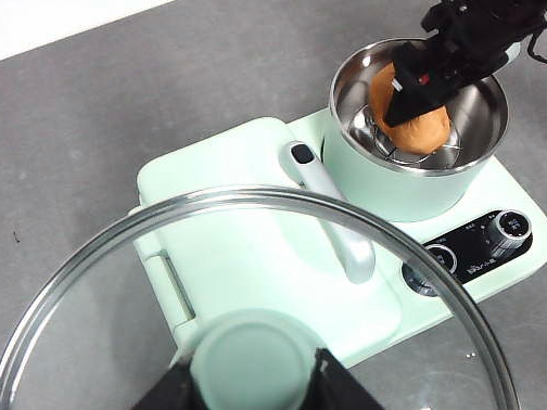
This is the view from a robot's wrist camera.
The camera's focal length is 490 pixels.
Once the photo is flipped top to bottom, which side of the frame holds the knob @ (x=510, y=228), right or left?
(A) right (B) left
Answer:
(A) right
If the lid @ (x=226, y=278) is tapped gently on its right side as the camera sees it, so it shifts a bit, are the orange-brown potato and the lid further apart or closer together afterwards?
(A) further apart (B) closer together
Answer:
(A) further apart
Pick true or false: the orange-brown potato is to the right of the knob.
(A) true (B) false
Answer:
(B) false
If the picture were flipped upside down, would the knob be below the orange-brown potato?
(A) no (B) yes
Answer:
(A) no
